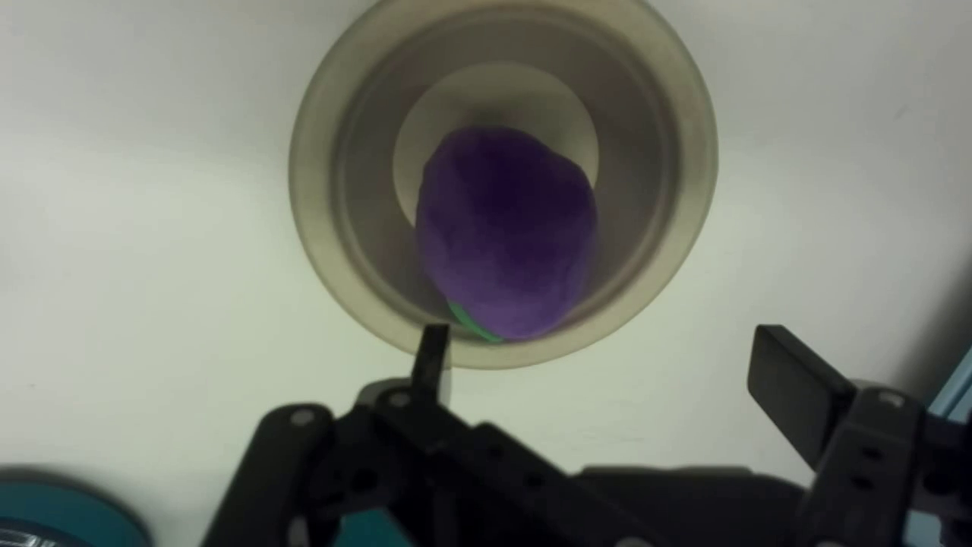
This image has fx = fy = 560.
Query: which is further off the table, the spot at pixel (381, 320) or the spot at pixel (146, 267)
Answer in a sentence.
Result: The spot at pixel (381, 320) is higher.
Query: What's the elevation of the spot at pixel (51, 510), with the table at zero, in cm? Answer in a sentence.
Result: Its height is 2.0 cm.
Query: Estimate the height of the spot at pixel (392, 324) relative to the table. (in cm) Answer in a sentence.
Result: It's 3.7 cm up.
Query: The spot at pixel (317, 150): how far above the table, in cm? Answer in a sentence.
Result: Its height is 3.7 cm.
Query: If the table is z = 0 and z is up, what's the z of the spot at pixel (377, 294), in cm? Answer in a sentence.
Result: Its height is 3.5 cm.
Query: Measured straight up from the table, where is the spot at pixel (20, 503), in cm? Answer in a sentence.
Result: It's 1.9 cm up.
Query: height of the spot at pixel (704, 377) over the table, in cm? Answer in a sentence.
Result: Its height is 0.0 cm.
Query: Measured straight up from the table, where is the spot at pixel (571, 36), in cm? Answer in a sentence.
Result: Its height is 2.5 cm.
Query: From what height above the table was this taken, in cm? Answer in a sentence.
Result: It's 23.4 cm up.
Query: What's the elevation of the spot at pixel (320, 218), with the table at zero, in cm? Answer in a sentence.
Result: It's 3.8 cm up.
